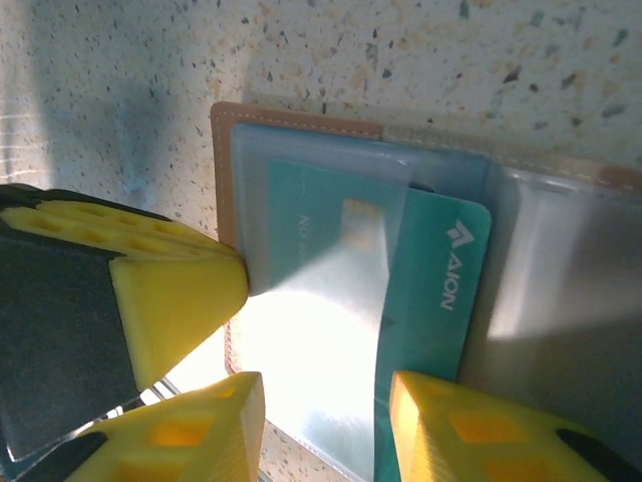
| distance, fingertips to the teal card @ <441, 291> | 4 cm |
